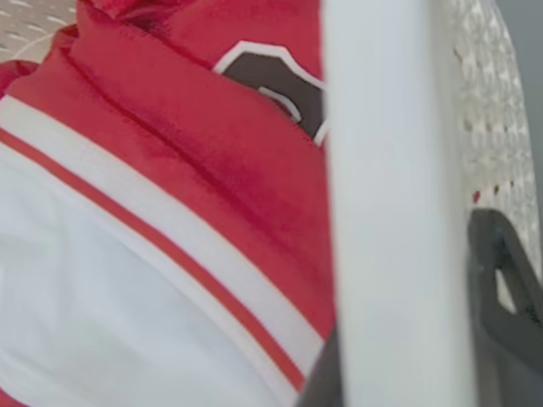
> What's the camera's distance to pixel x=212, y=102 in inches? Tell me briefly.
6.6 inches.
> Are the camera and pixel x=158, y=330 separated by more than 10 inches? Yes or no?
No.
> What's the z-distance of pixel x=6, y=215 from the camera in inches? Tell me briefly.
About 7.6 inches from the camera.
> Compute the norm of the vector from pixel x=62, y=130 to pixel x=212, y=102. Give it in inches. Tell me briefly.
About 1.6 inches.
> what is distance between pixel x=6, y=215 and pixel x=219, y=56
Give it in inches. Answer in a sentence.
The distance is about 2.9 inches.
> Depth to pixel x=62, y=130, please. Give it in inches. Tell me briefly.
Roughly 7.1 inches.
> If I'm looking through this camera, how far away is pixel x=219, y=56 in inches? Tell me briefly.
Roughly 6.7 inches.
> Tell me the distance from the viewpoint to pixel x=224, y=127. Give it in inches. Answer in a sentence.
That's 6.5 inches.
